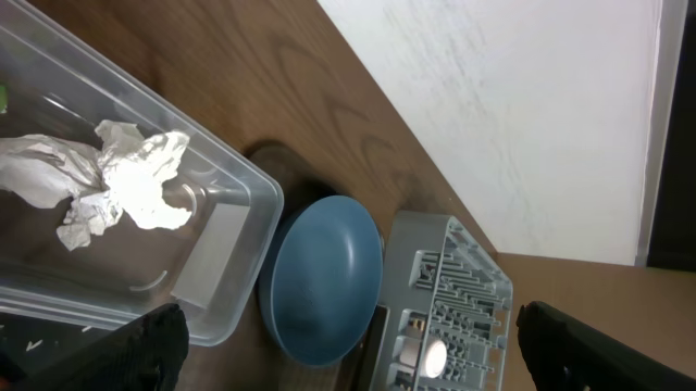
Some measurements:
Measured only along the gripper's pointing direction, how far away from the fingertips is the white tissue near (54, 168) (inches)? Moving straight along its axis, the tool tip reaches the level of the white tissue near (54, 168) after 5.3 in.
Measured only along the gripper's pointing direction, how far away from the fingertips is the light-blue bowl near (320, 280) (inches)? Moving straight along its axis, the tool tip reaches the level of the light-blue bowl near (320, 280) after 12.0 in.
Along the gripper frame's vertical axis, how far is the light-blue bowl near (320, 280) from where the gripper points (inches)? For the arm to point straight at the light-blue bowl near (320, 280), its up/down shift in the gripper's own frame is 9.3 in down.
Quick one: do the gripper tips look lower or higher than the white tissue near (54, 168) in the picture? The gripper tips are lower in the picture.
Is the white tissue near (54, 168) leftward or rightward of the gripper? With respect to the fingers, the white tissue near (54, 168) is located on the left.
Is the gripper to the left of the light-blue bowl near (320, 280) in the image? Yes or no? No
